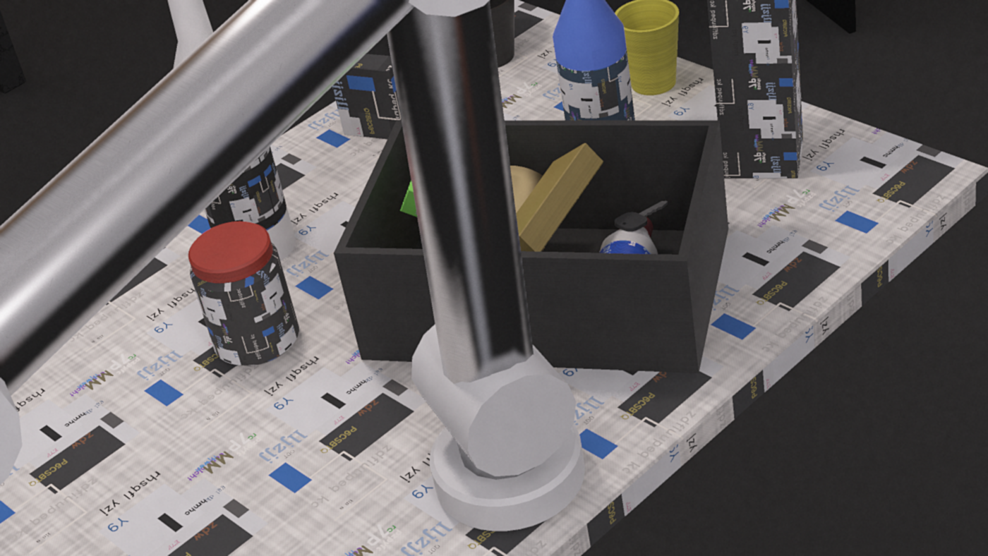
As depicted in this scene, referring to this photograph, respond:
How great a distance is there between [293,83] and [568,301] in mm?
482

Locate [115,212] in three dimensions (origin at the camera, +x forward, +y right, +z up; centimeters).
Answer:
(96.5, -20.8, 3.6)

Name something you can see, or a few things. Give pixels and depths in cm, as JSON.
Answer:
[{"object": "key", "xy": [636, 219], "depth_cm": 155.9}, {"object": "cup", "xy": [651, 44], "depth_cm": 177.0}]

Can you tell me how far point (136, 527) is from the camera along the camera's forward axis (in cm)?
142.8

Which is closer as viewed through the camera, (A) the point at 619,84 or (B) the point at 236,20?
(B) the point at 236,20

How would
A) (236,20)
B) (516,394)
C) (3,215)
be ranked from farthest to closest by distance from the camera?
(3,215)
(516,394)
(236,20)

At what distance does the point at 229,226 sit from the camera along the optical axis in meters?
1.549

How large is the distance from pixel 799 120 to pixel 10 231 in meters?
0.918

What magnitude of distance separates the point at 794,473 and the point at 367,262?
3.321ft

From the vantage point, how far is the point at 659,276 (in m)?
1.414

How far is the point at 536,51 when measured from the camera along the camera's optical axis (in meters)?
1.921

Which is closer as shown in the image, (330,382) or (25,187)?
(330,382)

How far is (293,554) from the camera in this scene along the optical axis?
54.21 inches

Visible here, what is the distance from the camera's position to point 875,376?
243.5 centimetres

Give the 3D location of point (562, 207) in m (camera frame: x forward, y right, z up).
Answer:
(1.511, 0.059, 0.061)

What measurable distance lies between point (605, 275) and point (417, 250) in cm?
16.0

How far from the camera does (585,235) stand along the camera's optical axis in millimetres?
1641

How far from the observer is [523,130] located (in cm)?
159.2
